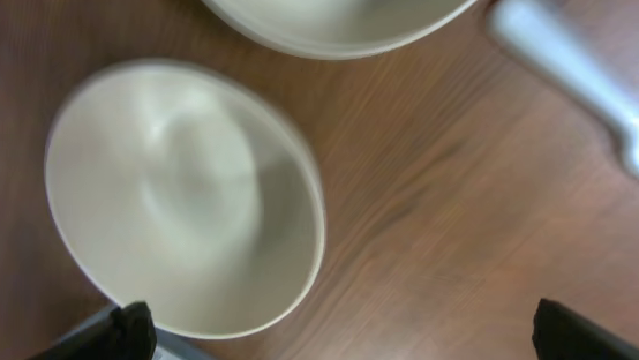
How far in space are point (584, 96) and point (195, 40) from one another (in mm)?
240

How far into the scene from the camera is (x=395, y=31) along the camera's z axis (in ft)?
0.591

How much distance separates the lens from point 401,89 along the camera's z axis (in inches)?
9.06

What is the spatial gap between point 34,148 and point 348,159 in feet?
0.825

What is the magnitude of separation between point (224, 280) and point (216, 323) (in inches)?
1.46

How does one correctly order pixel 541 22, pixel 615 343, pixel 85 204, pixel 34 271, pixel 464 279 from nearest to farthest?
pixel 615 343 → pixel 541 22 → pixel 85 204 → pixel 464 279 → pixel 34 271

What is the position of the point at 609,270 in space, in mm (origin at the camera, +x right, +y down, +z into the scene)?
(196, 61, 242)

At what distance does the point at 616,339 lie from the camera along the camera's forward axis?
0.069 metres

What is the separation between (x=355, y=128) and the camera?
244 millimetres

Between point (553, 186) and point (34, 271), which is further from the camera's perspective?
point (34, 271)

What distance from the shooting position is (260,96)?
0.821 feet

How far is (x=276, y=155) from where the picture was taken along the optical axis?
0.262m

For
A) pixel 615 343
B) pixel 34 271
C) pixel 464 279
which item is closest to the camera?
pixel 615 343

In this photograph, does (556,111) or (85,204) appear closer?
(556,111)

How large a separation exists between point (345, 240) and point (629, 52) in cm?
20.4

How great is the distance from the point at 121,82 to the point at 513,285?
28.3 centimetres

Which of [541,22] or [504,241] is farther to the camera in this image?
[504,241]

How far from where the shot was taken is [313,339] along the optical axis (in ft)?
1.021

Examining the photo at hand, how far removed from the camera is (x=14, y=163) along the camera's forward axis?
0.313m

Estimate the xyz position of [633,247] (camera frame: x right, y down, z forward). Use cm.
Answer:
(20.6, 4.4, 23.3)

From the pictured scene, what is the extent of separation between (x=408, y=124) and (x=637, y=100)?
12.9cm

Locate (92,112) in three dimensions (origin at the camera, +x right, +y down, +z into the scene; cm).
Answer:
(-13.0, -3.9, 21.9)

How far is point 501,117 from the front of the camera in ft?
0.733
